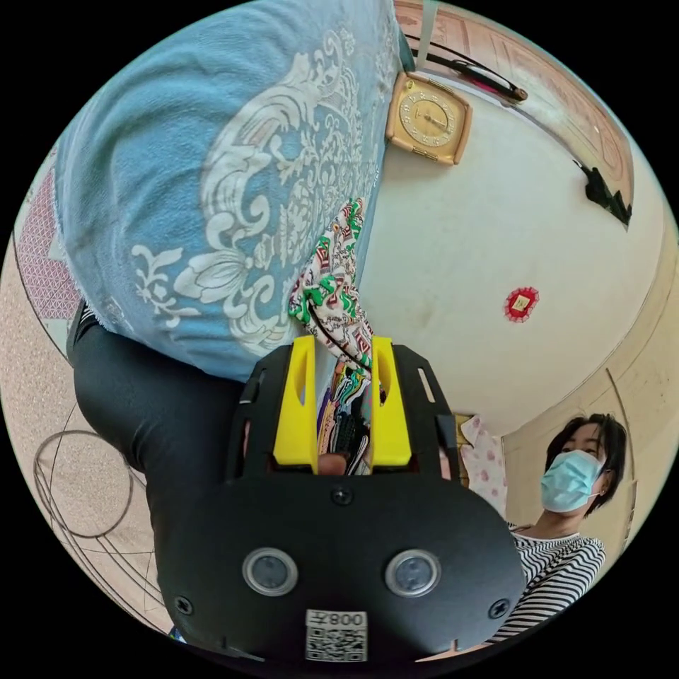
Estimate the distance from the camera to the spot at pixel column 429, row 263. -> 119.7cm.
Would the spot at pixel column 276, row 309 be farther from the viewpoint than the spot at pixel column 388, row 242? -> No.
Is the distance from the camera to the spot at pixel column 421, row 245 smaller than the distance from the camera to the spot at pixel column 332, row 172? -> No.
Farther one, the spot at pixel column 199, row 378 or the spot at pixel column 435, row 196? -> The spot at pixel column 435, row 196.
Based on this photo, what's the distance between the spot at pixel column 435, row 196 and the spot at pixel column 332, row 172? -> 104.9cm.
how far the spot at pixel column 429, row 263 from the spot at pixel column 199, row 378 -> 139.2cm.
